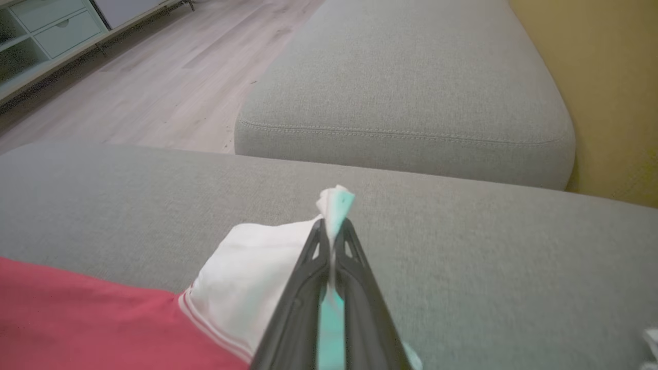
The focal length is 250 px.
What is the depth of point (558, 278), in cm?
17.0
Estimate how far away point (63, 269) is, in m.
0.212
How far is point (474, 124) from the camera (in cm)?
33.4
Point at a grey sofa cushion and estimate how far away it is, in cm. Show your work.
Position in the image: (405, 86)
Opposite edges: (270, 66), (560, 98)
Span in pixels = √((560 − 270)² + (98 − 66)²) = 292 px
Physical span ≈ 47.9 cm
Depth = focal length × physical span / span in pixels = 250 × 47.9 / 292 = 41.0 cm
